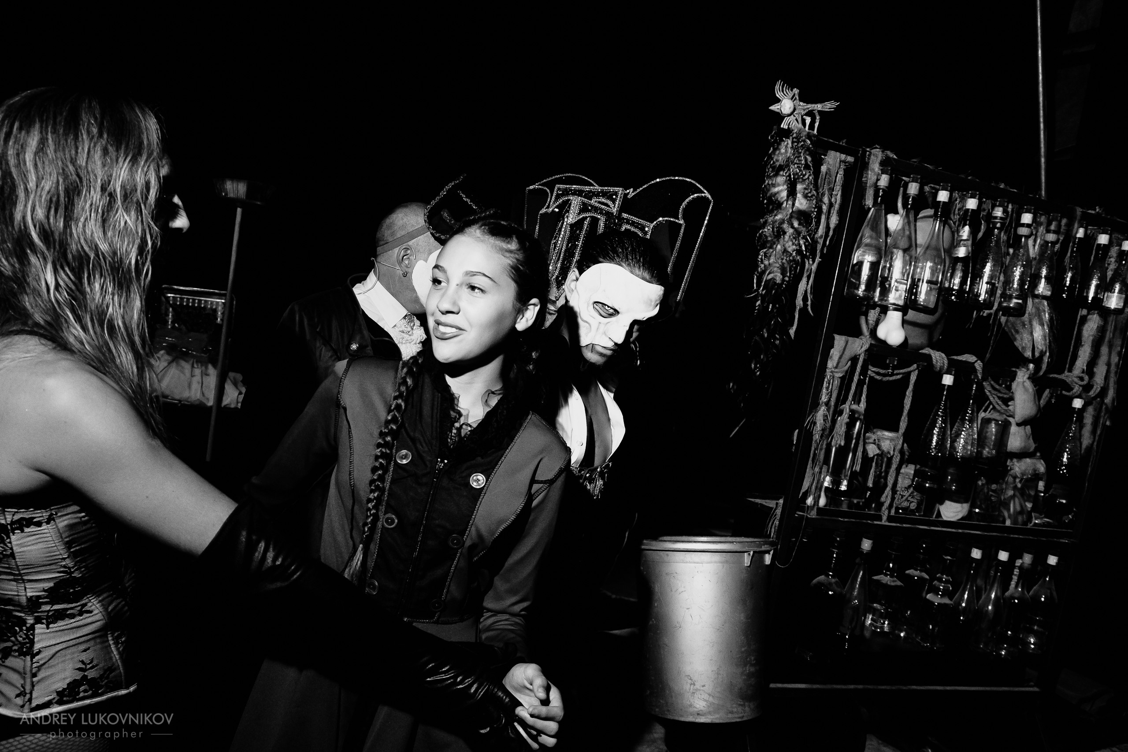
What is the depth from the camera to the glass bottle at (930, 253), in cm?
212.1
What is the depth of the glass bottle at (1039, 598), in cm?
238.5
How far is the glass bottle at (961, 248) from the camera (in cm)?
214.7
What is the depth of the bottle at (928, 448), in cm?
220.3
